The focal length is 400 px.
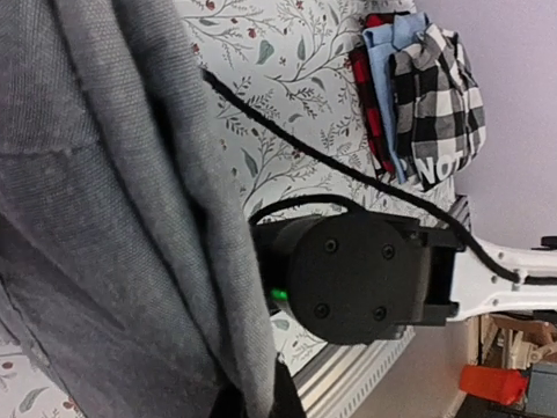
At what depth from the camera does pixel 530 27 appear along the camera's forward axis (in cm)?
58.6

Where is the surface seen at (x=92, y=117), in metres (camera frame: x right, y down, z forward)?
(-0.027, -0.013, 0.052)

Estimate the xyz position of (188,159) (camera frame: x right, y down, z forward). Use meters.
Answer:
(-0.014, -0.008, 0.060)

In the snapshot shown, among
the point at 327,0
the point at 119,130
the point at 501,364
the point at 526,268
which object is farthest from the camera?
the point at 501,364

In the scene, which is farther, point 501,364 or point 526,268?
point 501,364

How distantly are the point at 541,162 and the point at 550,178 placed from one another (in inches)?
1.58

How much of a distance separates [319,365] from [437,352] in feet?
1.331

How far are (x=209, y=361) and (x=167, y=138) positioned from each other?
45mm

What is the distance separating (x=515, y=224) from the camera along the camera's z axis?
2.545 feet

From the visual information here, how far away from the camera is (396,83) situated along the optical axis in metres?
0.483

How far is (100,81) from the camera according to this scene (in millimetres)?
49

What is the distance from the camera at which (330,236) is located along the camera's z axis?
0.522 ft

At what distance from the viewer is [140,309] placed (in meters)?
0.065

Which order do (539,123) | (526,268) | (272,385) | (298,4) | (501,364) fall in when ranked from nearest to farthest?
1. (272,385)
2. (526,268)
3. (298,4)
4. (539,123)
5. (501,364)

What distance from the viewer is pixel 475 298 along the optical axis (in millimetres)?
247

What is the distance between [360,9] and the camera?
1.712 ft

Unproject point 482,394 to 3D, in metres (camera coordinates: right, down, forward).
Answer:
(0.526, 0.482, 0.855)

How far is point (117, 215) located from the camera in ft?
0.190

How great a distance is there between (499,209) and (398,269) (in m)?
0.765

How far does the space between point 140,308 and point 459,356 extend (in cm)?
98.2

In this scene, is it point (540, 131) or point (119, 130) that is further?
point (540, 131)

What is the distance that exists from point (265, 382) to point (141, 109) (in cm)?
5.7

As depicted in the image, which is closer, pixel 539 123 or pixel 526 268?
pixel 526 268
